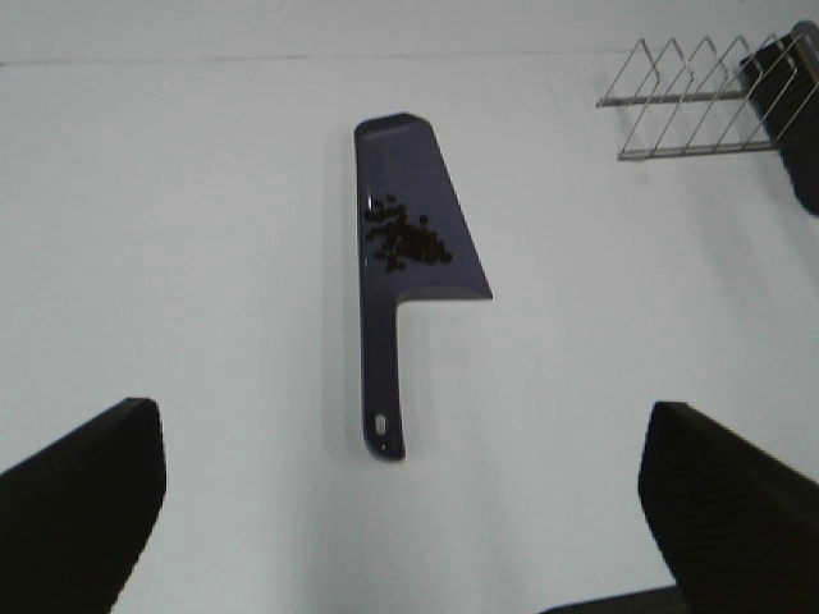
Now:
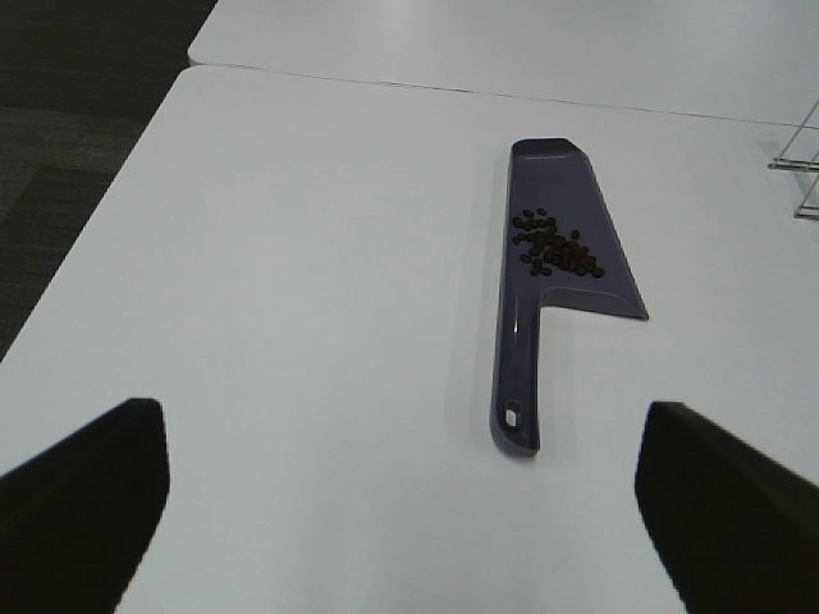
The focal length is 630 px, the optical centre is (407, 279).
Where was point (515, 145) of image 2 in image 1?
[357, 128]
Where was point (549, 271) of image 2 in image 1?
[403, 266]
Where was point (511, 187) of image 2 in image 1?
[360, 174]
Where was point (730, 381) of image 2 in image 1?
[559, 347]
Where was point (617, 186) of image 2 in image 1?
[459, 153]
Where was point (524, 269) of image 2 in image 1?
[379, 267]
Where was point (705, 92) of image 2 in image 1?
[539, 21]
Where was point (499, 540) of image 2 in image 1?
[378, 539]
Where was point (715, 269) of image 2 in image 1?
[548, 232]
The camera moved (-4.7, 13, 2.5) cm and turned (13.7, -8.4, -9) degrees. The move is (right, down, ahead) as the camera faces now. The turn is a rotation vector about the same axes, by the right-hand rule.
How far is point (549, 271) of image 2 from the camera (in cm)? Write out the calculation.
In image 1: (403, 266)
Lens distortion: small
Corrected for the turn = (403, 266) rotated by (-13.7, 8.4, 9) degrees = (487, 426)
Parallax in y = 426 - 271 = 155 px
Pixels from centre = 426 - 279 = 147 px
Depth = (focal length × move down - pixels from centre × move ahead) / parallax = (630 × 13 - 147 × 2.5) / 155 = (8190 - 367.5) / 155 = 7822.5 / 155 = 50.5 cm
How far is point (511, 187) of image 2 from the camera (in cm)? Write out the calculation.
In image 1: (360, 174)
Lens distortion: small
Corrected for the turn = (360, 174) rotated by (-13.7, 8.4, 9) degrees = (458, 327)
Parallax in y = 327 - 187 = 140 px
Pixels from centre = 327 - 279 = 48 px
Depth = (focal length × move down - pixels from centre × move ahead) / parallax = (630 × 13 - 48 × 2.5) / 140 = (8190 - 120) / 140 = 8070 / 140 = 57.6 cm
